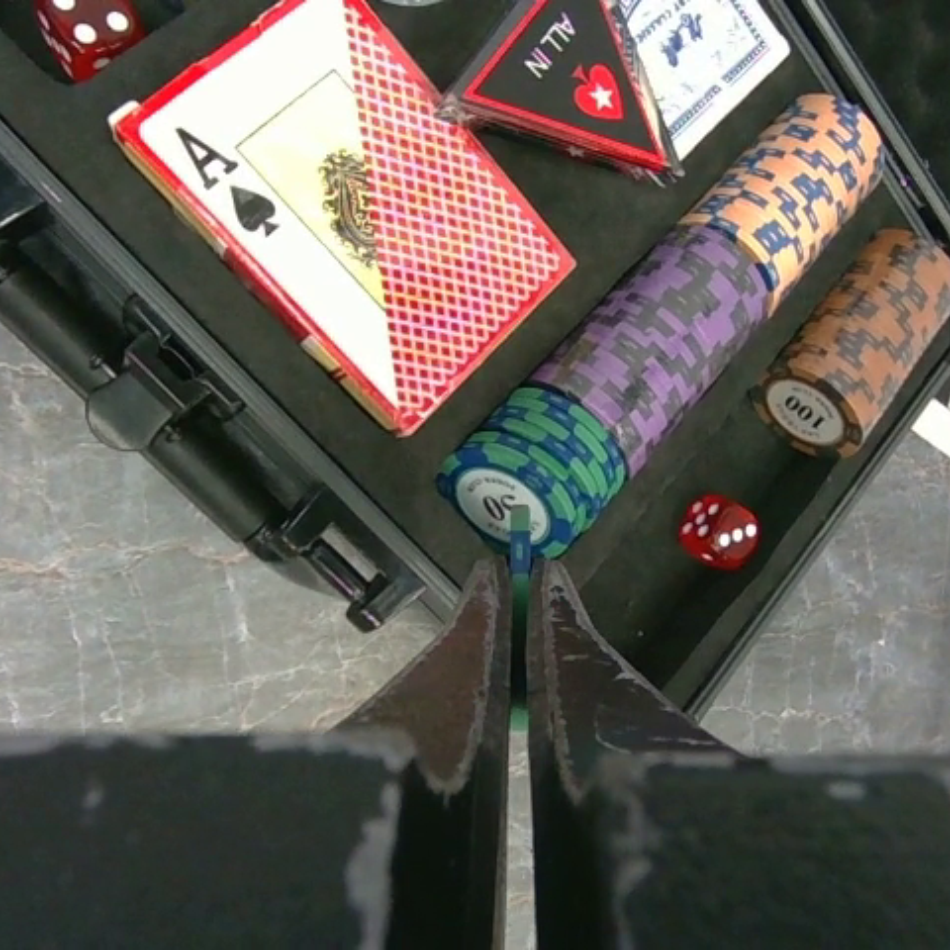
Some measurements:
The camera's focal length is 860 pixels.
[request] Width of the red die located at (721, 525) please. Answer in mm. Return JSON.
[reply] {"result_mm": 23}
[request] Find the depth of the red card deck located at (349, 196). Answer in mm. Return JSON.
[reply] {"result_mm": 196}
